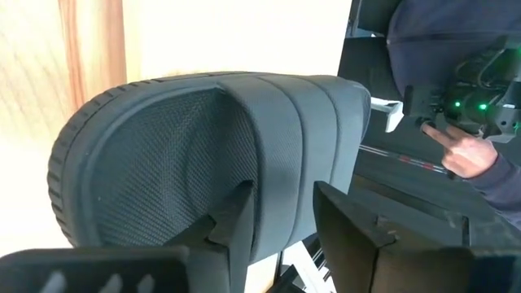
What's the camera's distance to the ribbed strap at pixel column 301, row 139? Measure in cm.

11.3 centimetres

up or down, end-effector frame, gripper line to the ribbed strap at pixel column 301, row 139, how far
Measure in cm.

2.1 centimetres up

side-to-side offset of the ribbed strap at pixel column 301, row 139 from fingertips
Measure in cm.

0.6 centimetres right

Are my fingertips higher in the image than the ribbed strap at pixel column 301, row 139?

no

